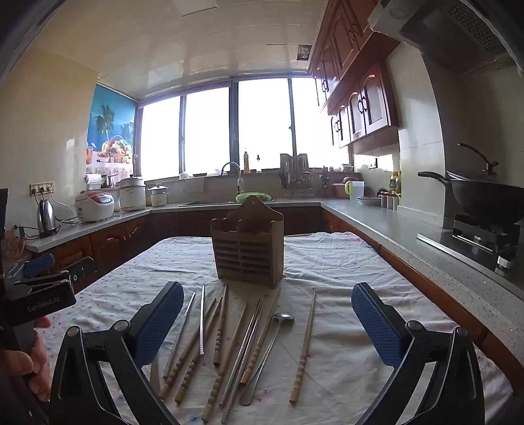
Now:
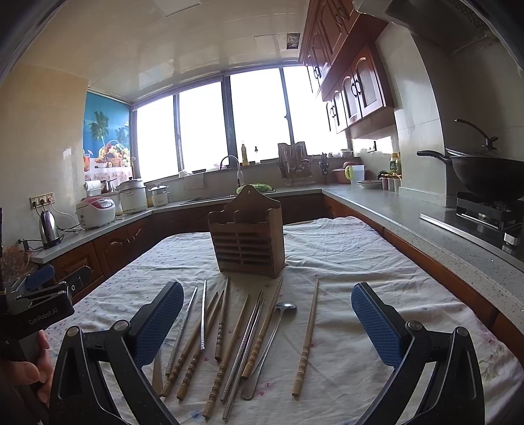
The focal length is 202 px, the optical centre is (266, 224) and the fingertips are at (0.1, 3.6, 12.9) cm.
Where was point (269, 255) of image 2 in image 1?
[268, 266]
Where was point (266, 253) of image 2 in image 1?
[266, 263]
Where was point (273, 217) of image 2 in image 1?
[276, 228]
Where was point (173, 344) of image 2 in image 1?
[171, 348]
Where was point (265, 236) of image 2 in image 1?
[266, 247]
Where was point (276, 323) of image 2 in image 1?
[274, 332]
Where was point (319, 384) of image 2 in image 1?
[315, 393]
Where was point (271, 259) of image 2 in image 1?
[270, 269]
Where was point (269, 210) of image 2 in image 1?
[272, 222]
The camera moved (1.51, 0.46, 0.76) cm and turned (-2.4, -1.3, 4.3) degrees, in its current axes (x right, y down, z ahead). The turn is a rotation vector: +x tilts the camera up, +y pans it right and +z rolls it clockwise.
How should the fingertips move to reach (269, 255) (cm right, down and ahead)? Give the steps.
Same point in image 1: (268, 266)
Lens distortion: small
Without the rotation = (268, 266) rotated by (2.4, 1.3, -4.3) degrees = (275, 257)
Disparity in x = 275 - 269 = 6 px, too small to triangulate
Depth ≈ 39.5 cm
Right of the camera ≈ 0.6 cm
Down from the camera ≈ 6.3 cm
From the fingertips = (right, down, depth) - fingertips = (0.6, 6.3, 39.5) - (0.1, 3.6, 12.9) = (0.5, 2.7, 26.6) cm
Between the fingers? no
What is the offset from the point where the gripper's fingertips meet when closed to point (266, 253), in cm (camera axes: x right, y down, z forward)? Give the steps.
Same point in image 1: (266, 263)
Lens distortion: small
Without the rotation = (266, 263) rotated by (2.4, 1.3, -4.3) degrees = (273, 254)
Disparity in x = 273 - 266 = 7 px, too small to triangulate
Depth ≈ 39.2 cm
Right of the camera ≈ 0.1 cm
Down from the camera ≈ 5.8 cm
From the fingertips = (right, down, depth) - fingertips = (0.1, 5.8, 39.2) - (0.1, 3.6, 12.9) = (0.0, 2.2, 26.3) cm
Between the fingers? no
